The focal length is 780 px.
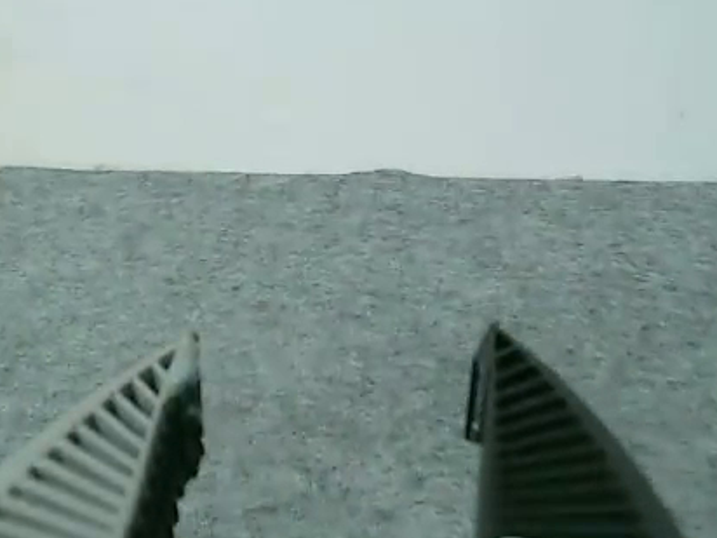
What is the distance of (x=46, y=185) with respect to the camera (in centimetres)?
49.4

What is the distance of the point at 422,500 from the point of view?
262 mm

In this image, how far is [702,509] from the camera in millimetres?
253

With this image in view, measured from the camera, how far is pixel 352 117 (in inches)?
17.55

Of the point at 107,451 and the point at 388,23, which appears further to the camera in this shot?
the point at 388,23

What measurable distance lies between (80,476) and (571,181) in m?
0.368

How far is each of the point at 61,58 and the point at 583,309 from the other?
0.331 meters

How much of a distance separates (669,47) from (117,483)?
1.221 feet

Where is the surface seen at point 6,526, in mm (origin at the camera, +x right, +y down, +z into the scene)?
(-37, 27, 83)

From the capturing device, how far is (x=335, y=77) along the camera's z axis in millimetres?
433

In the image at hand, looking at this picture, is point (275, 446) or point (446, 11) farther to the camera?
point (446, 11)

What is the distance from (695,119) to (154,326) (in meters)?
0.286

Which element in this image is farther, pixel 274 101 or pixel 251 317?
pixel 274 101

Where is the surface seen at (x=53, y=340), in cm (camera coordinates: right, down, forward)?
(-14.0, 3.3, 35.3)

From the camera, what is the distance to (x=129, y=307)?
0.369 metres

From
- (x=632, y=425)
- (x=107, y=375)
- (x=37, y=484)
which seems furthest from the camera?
(x=107, y=375)

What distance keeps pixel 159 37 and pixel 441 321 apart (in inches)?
9.37

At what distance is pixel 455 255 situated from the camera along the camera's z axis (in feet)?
1.235

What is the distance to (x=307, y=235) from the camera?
1.334 ft

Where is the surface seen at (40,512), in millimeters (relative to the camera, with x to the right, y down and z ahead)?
(-35, 27, 85)

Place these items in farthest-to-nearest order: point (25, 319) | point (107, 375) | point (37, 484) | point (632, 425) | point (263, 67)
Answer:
1. point (263, 67)
2. point (25, 319)
3. point (107, 375)
4. point (632, 425)
5. point (37, 484)

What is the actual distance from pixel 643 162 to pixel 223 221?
226mm

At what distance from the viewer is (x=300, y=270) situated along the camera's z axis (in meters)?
0.379
